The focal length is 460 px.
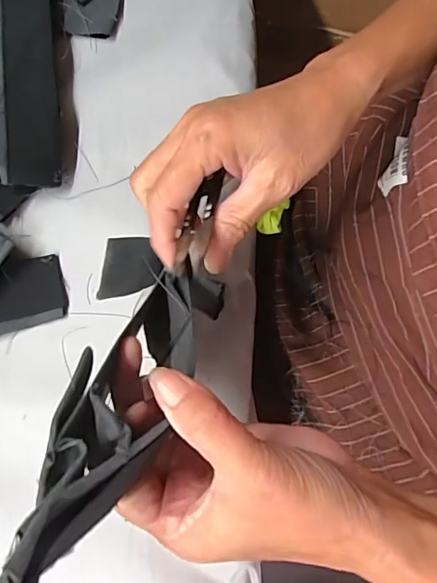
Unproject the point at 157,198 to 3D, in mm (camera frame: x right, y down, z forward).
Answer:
(-31, -47, 221)

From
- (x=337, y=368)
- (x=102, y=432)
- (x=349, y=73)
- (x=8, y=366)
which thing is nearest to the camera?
(x=102, y=432)

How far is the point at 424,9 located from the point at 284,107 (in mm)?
116

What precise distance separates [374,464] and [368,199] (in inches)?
7.28

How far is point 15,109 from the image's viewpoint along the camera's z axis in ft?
0.952

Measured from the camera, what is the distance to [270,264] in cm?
36.5

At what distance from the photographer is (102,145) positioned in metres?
0.316

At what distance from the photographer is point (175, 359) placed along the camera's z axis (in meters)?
0.242

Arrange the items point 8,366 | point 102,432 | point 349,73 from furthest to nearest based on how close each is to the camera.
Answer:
point 8,366, point 349,73, point 102,432

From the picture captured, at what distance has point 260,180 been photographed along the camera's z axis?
0.734 feet

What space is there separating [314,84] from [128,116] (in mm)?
152

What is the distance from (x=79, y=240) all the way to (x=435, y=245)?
22.0 cm

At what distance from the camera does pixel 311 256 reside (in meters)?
0.379

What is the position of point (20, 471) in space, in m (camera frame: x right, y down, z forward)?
(-0.127, 0.110, 0.303)

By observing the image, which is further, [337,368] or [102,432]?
[337,368]

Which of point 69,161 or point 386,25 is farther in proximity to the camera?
point 69,161

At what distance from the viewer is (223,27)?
0.329 meters

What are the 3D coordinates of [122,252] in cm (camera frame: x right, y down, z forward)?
(-5.6, -2.4, 26.0)

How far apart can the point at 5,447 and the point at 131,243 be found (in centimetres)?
16.0

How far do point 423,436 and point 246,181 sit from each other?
0.210m

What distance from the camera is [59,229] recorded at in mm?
314

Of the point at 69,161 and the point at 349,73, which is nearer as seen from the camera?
the point at 349,73

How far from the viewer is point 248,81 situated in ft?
1.068
